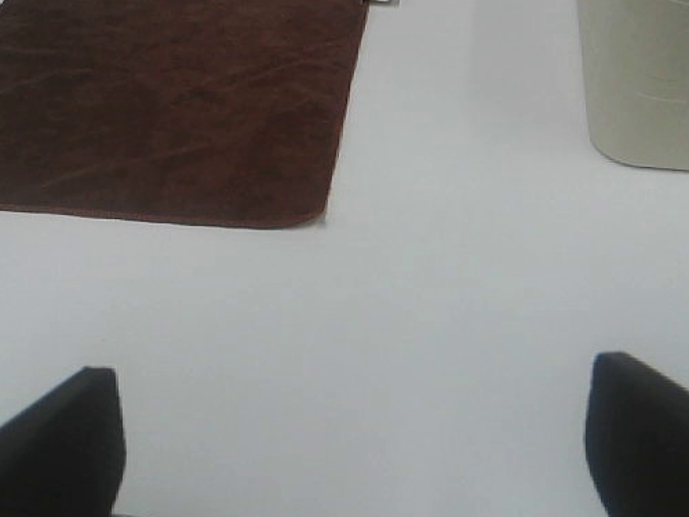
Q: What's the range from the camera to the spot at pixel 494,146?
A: 0.492 metres.
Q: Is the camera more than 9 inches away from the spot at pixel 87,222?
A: Yes.
